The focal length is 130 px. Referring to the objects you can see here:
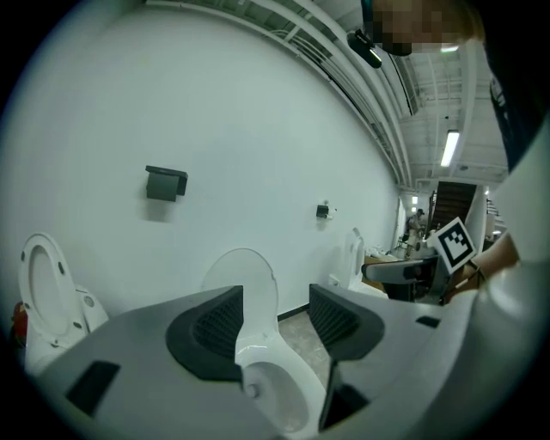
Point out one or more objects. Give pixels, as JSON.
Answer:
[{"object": "raised lid", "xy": [244, 283]}]

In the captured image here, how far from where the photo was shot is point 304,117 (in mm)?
894

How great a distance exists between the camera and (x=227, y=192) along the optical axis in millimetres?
672

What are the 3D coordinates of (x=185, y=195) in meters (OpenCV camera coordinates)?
(-0.449, -0.120, 0.558)

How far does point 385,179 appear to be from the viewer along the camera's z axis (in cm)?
224.5

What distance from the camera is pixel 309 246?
1082 mm

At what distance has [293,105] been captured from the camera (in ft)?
2.703

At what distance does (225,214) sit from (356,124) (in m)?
2.040

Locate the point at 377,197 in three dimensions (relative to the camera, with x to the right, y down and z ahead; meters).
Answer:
(1.846, -0.411, 1.989)

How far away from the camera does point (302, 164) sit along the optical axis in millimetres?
935

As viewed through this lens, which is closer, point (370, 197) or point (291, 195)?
point (291, 195)

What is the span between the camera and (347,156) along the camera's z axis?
1.288 metres

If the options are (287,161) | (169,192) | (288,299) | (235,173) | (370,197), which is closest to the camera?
(169,192)

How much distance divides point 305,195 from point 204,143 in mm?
759

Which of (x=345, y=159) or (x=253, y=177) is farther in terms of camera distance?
(x=345, y=159)

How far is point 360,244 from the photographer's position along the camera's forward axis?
1.074m

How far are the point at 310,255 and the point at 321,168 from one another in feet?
2.567

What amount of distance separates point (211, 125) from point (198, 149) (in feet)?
0.532
